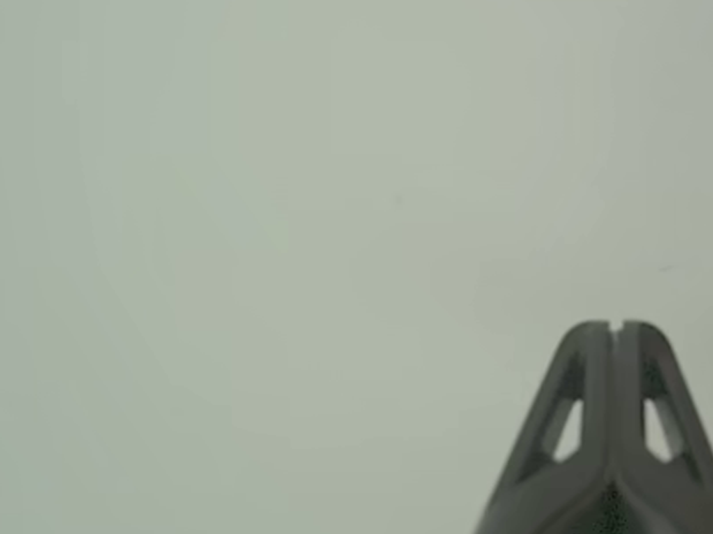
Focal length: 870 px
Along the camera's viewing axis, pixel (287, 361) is 85.4 cm out.
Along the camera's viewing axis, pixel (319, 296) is 80.8 cm out.
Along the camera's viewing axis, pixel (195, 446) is 93.1 cm out.
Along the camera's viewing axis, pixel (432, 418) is 85.9 cm out.
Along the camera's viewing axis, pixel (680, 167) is 67.1 cm out.
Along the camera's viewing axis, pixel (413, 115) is 70.3 cm out.
